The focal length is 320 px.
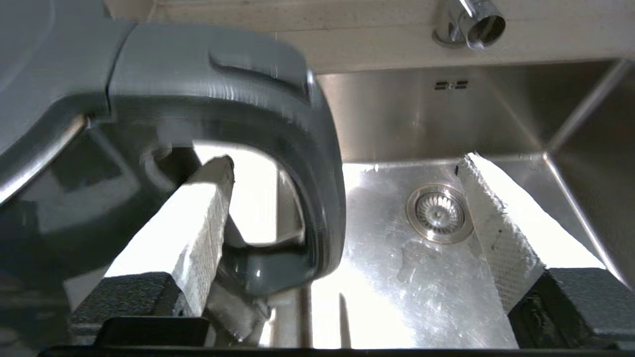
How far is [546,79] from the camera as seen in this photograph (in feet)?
1.477

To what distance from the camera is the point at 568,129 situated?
526 millimetres

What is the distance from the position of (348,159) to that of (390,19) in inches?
8.91

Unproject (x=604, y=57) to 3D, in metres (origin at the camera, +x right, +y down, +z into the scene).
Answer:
(0.382, -0.168, 0.427)

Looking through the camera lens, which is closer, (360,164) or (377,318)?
(377,318)

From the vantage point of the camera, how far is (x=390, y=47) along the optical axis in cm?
43.5

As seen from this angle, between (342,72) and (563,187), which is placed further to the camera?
(563,187)

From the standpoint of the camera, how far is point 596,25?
1.460 ft

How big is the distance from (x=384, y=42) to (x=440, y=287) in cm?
36.2

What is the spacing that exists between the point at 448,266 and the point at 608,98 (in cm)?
33.6

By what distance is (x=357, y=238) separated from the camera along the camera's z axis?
1.670 ft

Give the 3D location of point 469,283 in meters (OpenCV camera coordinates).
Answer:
(0.221, 0.149, 0.473)

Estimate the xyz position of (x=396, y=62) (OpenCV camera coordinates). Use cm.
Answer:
(10.2, -16.1, 42.5)

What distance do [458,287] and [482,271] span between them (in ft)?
0.152

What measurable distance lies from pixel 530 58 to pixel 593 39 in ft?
0.307

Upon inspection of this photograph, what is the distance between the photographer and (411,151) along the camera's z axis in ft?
1.825

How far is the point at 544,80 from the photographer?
0.452m

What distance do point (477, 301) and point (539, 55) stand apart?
1.156ft

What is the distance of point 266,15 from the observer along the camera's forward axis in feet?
1.476

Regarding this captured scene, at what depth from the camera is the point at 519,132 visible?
0.531 metres
